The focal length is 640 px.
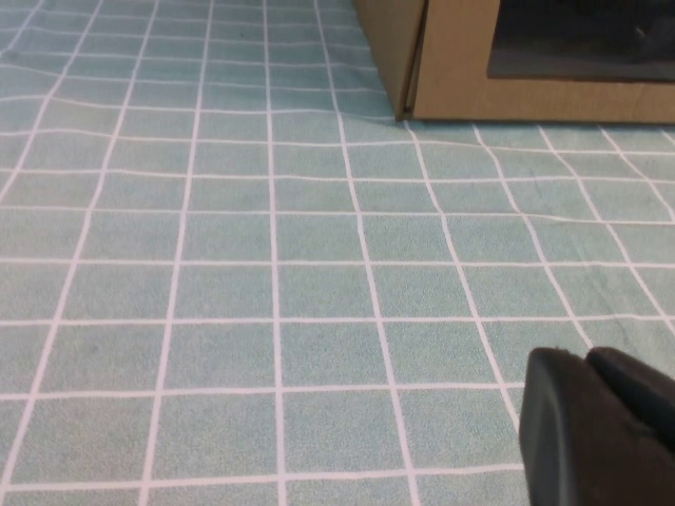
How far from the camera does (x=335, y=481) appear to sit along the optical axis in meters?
0.234

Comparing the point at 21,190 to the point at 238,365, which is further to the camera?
the point at 21,190

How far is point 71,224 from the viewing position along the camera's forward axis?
33.2 centimetres

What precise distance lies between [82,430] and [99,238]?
11.5 centimetres

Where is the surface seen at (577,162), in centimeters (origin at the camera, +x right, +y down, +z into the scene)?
(15.4, -6.3, 42.0)

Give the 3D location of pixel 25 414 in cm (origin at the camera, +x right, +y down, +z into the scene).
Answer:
(-11.9, 5.9, 24.5)

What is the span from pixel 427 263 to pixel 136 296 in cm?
14.4

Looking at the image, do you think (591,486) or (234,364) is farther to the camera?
(234,364)

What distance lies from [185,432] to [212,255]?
10.3cm

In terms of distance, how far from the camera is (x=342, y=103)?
45.6 centimetres

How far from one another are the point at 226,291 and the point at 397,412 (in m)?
0.100

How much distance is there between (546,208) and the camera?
379 millimetres

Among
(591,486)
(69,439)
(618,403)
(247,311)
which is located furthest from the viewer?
(247,311)

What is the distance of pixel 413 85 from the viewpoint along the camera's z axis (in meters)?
0.424

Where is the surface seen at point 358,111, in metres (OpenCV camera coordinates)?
(0.013, -0.104, 0.451)

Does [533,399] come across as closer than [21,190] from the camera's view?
Yes

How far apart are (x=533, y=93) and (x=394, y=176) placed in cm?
12.3

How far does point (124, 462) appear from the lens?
23.3 cm

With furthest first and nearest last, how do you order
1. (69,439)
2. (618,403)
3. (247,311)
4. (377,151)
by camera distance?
(377,151)
(247,311)
(69,439)
(618,403)

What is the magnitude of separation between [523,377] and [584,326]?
0.162 feet

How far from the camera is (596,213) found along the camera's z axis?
378 millimetres

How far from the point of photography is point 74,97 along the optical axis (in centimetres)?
43.2

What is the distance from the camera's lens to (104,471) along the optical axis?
23.0 cm
